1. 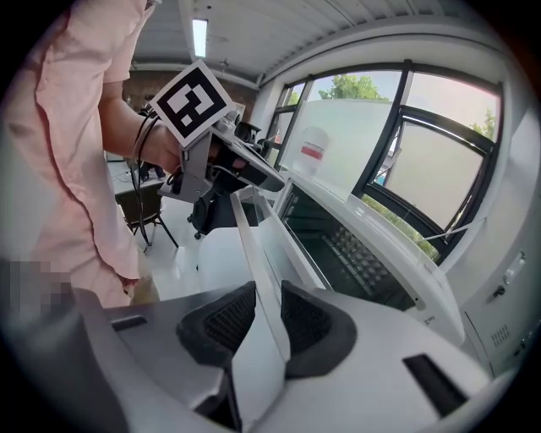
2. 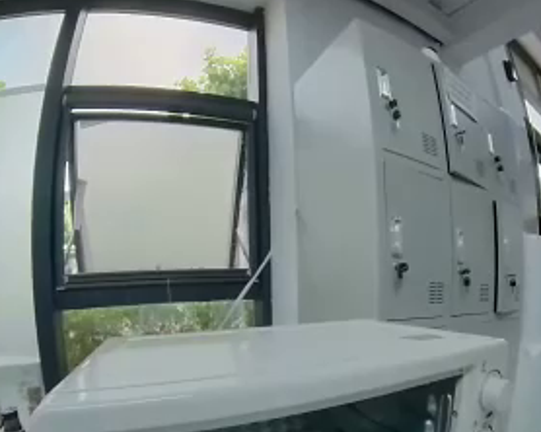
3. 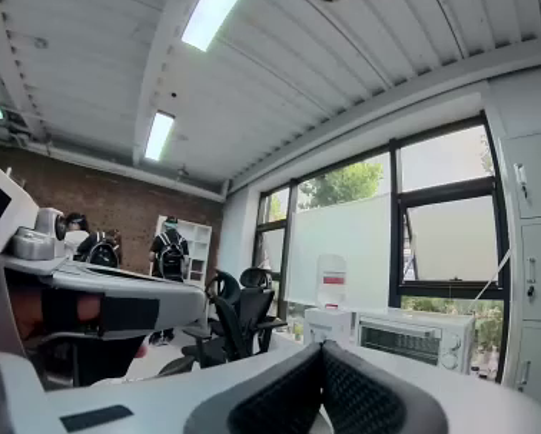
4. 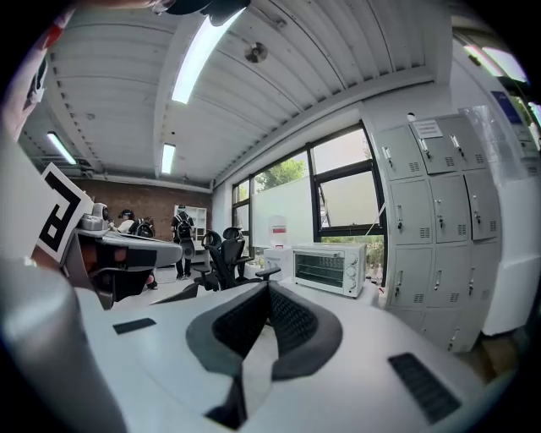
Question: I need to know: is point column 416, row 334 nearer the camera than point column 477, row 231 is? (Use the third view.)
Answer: Yes.

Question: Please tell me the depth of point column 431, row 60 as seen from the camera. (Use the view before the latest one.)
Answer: 128.5cm.

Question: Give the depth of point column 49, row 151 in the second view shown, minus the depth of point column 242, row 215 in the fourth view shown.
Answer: -236.4cm.

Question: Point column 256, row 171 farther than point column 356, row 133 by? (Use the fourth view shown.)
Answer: 157.8cm.

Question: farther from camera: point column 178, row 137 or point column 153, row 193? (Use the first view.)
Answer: Point column 153, row 193.

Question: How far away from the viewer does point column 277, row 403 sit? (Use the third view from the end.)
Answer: 14.4cm.

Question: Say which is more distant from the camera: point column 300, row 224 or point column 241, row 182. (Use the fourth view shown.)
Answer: Point column 241, row 182.

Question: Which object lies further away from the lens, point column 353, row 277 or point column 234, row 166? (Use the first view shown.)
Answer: Point column 353, row 277.

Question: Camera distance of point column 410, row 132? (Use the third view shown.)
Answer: 179.9cm.

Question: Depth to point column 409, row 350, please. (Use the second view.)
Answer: 22.0cm.

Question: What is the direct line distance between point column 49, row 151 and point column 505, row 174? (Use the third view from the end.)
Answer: 177.6cm.

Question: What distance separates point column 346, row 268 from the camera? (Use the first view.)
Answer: 36.4cm.

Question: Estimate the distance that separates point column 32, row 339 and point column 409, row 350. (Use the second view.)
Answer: 130.4cm.

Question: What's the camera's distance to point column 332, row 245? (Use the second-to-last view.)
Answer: 238.6cm.

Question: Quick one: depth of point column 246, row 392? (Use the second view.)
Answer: 14.0cm.

